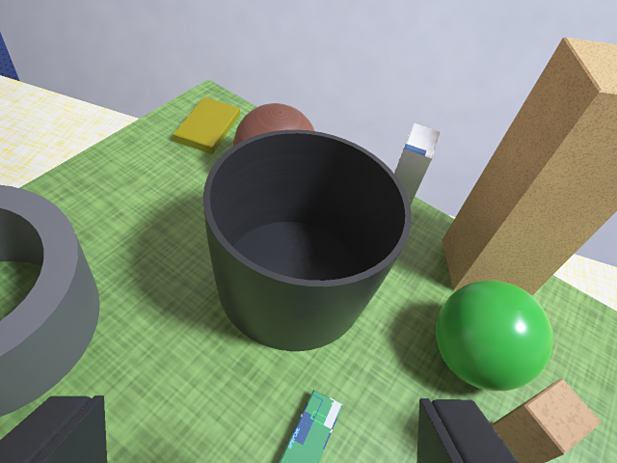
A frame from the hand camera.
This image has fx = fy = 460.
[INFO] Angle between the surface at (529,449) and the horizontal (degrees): 90
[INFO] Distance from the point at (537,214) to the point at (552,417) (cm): 10
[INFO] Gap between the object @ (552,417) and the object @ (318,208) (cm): 8
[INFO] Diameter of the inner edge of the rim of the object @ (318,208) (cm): 9
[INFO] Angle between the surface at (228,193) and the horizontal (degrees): 87
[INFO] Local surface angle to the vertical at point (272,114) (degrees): 81
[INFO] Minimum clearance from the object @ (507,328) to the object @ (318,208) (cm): 4
